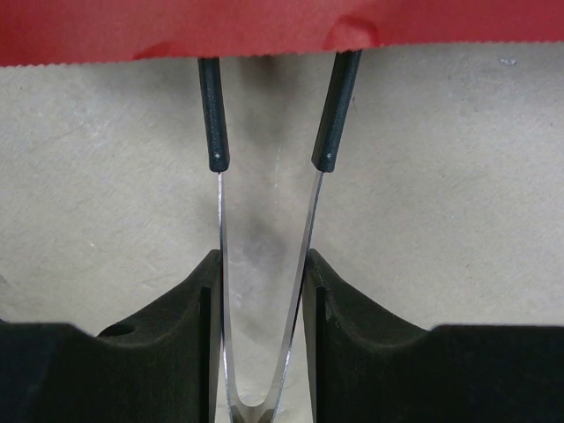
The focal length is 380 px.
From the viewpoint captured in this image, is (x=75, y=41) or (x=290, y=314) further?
(x=290, y=314)

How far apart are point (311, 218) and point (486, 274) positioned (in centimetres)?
9.0

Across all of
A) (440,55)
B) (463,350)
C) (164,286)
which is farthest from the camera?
(164,286)

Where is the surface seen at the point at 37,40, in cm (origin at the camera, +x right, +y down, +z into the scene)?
(-6.1, -4.2, 9.2)

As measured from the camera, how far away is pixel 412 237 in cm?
17.2

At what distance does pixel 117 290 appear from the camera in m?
0.172

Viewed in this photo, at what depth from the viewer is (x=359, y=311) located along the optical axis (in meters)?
0.086

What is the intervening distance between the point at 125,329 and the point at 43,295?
127mm

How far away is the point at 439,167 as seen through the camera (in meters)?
0.161

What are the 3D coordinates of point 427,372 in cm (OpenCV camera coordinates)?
(1.5, 1.6, 3.8)

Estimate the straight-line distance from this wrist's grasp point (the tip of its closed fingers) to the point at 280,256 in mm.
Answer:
23

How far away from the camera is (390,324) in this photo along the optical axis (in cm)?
7.8

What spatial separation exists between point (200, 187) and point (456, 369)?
0.135 metres

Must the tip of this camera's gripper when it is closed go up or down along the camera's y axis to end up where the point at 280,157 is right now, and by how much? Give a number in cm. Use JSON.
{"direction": "up", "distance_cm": 4.0}

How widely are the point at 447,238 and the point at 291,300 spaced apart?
76 millimetres

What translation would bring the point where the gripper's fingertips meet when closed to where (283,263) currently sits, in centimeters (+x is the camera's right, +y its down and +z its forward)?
(0.8, 0.6, 2.4)

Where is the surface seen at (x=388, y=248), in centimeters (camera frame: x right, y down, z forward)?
(4.8, 1.7, 17.4)

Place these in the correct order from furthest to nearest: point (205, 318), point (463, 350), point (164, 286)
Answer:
point (164, 286) > point (205, 318) > point (463, 350)

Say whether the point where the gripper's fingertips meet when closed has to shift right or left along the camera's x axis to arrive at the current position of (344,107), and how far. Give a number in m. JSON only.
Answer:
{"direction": "right", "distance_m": 0.028}

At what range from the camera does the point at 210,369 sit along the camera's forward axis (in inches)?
3.65

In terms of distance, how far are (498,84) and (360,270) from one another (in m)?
0.094

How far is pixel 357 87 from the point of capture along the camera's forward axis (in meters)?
0.147

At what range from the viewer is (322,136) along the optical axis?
133mm

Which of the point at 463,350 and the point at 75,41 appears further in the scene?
the point at 75,41

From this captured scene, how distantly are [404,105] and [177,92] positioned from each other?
8.8 cm

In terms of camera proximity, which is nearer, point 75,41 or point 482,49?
point 75,41

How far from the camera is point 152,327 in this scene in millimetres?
73
